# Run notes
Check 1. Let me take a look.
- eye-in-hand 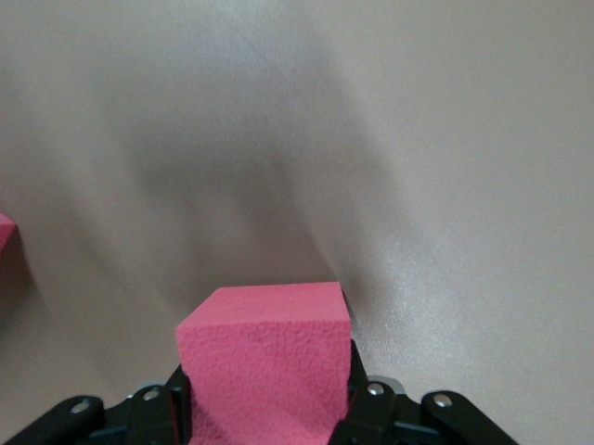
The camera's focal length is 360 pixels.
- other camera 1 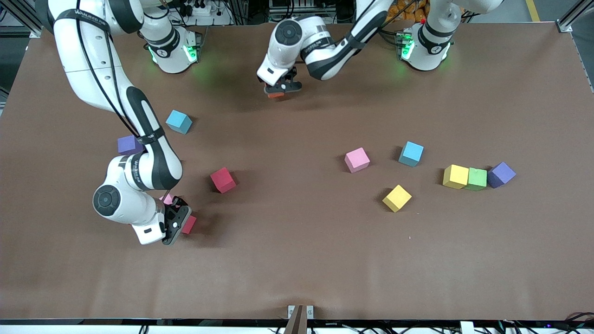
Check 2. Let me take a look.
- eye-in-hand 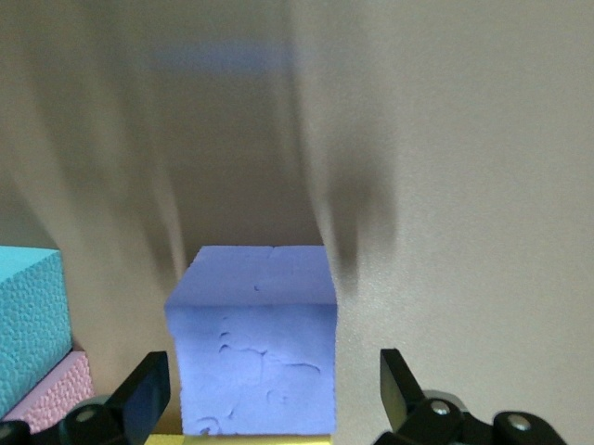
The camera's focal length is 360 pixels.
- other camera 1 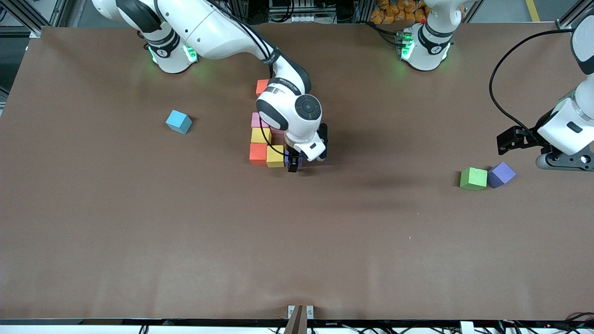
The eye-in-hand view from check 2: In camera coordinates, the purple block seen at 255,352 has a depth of 0.130 m.
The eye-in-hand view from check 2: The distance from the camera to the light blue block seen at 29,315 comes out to 0.168 m.
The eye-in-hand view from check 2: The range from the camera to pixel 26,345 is 0.167 m.
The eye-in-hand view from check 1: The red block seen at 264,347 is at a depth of 0.119 m.
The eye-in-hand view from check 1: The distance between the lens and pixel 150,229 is 0.191 m.
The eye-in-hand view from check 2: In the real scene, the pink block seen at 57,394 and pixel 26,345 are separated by 0.033 m, point to point.
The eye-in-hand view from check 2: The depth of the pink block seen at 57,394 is 0.181 m.
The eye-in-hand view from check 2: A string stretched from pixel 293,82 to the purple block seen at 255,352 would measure 0.117 m.
